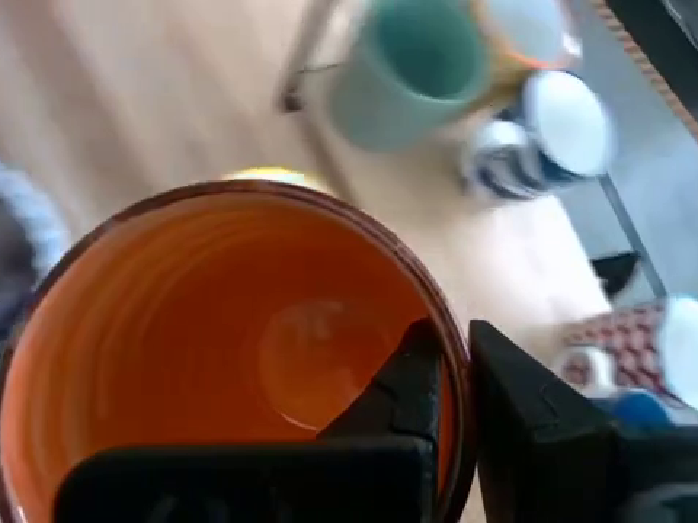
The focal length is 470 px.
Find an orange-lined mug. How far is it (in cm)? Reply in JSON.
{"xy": [230, 304], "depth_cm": 13.0}
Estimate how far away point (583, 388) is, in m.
0.334
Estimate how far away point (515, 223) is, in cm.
43.4
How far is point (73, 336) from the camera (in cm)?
9.8
